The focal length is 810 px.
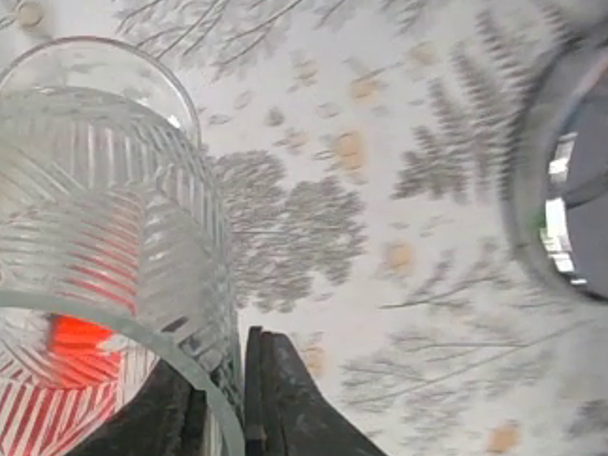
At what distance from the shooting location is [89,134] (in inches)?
5.82

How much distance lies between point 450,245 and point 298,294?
3.19 inches

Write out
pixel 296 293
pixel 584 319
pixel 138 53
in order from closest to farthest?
pixel 138 53 → pixel 296 293 → pixel 584 319

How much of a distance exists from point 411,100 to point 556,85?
0.247 ft

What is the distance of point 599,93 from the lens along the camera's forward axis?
385mm

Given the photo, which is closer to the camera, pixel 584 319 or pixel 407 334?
pixel 407 334

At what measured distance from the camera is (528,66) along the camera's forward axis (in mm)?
380

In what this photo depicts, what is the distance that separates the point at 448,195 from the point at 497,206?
0.100 ft

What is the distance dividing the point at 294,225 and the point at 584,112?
14.7 centimetres

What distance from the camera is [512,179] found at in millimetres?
391

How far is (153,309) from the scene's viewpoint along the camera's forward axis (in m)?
0.115

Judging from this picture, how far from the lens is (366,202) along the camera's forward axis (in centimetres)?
35.7

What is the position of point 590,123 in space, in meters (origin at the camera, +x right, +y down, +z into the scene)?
(0.132, -0.048, 0.386)

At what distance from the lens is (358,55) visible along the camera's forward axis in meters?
0.338

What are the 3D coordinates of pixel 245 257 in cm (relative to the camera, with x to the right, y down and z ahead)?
(-2.5, 1.2, 33.7)

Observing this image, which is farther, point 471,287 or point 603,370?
point 603,370

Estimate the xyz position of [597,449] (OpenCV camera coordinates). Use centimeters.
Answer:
(16.9, 12.8, 47.4)

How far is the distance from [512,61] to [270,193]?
131 millimetres

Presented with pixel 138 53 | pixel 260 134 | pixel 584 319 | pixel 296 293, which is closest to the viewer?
pixel 138 53

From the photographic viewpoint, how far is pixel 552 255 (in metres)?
0.399

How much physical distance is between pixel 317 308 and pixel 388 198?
5.8 cm

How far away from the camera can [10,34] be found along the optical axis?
272mm

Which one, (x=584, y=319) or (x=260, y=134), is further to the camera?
(x=584, y=319)
